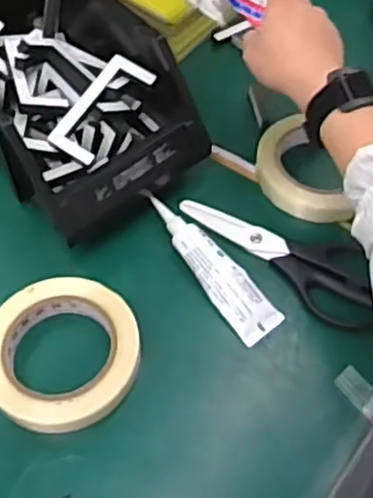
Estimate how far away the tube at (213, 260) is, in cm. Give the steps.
Endpoints: (144, 191), (263, 338)
True size ≈ 15.6 cm
Size in the image = √((263 − 144)² + (338 − 191)²) = 189 px
Focal length ≈ 680 px
Distance = focal length × true size ÷ size in the image = 680 × 15.6 ÷ 189 = 56.1 cm
